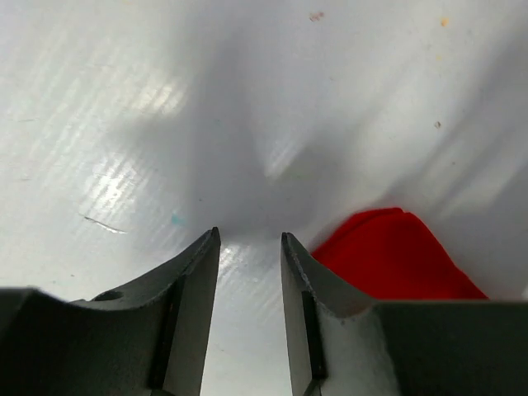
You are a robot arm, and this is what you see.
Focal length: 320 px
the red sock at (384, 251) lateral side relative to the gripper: right
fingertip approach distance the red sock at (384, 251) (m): 0.006
